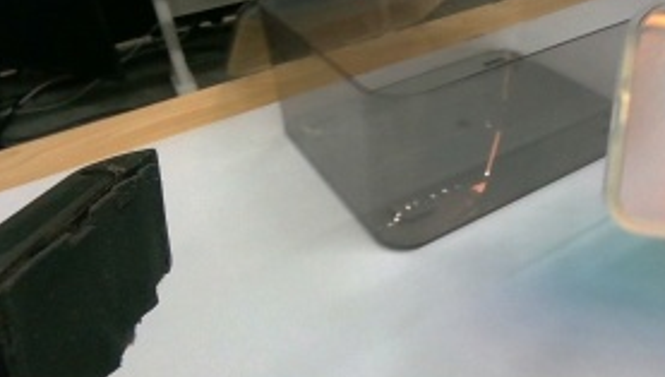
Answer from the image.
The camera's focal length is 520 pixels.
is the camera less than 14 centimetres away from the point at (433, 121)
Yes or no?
No.

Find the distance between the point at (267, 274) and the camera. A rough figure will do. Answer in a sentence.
The distance from the camera to the point at (267, 274) is 28 centimetres.

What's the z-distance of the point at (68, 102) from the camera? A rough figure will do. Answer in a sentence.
The point at (68, 102) has a depth from the camera of 173 centimetres.

